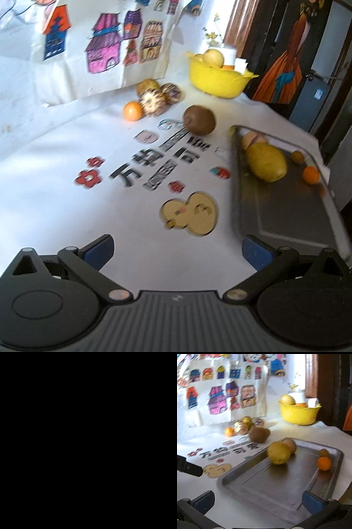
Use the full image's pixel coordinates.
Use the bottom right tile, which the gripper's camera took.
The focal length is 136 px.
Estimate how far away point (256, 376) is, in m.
0.518
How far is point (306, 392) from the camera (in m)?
0.631
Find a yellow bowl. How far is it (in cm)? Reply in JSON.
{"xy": [300, 414], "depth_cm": 53.4}
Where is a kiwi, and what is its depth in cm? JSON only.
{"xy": [258, 435], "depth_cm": 40.9}
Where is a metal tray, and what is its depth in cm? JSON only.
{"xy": [275, 488], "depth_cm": 25.3}
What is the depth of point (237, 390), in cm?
50.0
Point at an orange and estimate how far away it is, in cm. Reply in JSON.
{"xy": [229, 431], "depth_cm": 47.2}
